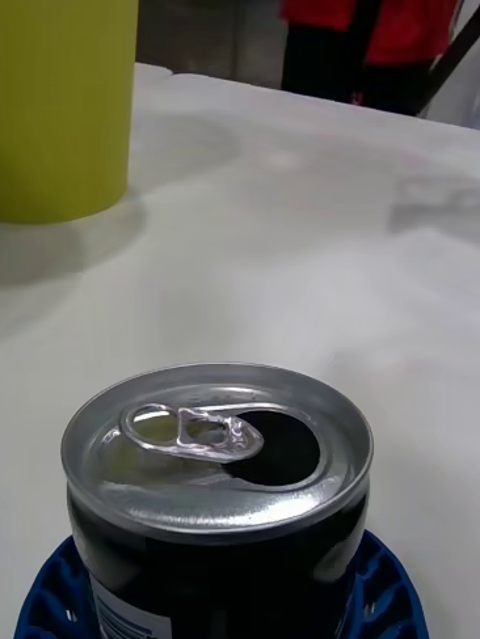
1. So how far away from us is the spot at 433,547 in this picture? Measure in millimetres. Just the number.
216
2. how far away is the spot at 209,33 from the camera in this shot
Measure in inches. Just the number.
164.4
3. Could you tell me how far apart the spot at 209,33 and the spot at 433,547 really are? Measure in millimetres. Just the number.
4602
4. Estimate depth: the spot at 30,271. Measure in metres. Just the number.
0.358
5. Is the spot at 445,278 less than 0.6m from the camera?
yes
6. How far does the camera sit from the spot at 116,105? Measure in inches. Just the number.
15.9
